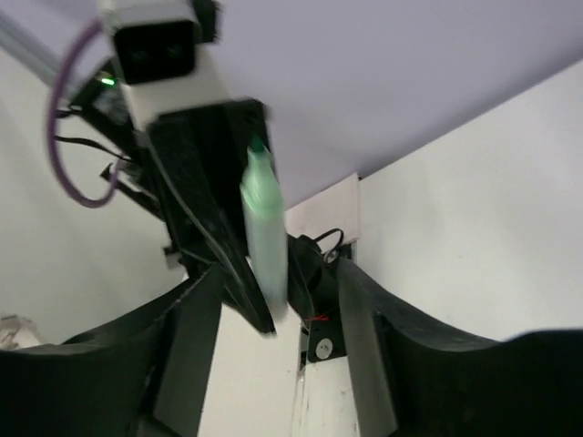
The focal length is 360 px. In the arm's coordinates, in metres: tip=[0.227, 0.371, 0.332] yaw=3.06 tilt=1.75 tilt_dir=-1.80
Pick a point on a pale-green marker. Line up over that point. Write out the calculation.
Pale-green marker: at (264, 205)
Spot straight below the gripper: below the picture
Error right in the picture ≈ 0.008 m
Error up in the picture ≈ 0.016 m
Picture right, in the arm's axes = (cos(yaw), sin(yaw)) = (cos(3.06), sin(3.06)) = (-0.997, 0.082)
Picture up, in the arm's axes = (-sin(yaw), cos(yaw)) = (-0.082, -0.997)
Move = error right * picture right + error up * picture up = 0.008 * (-0.997, 0.082) + 0.016 * (-0.082, -0.997) = (-0.009, -0.015) m
Goal = tip + move = (0.227, 0.371) + (-0.009, -0.015) = (0.218, 0.356) m
Distance to move = sqrt((-0.009)^2 + (-0.015)^2) = 0.017 m
Lined up before the move (within 0.02 m)? 0.017 < 0.02, so yes
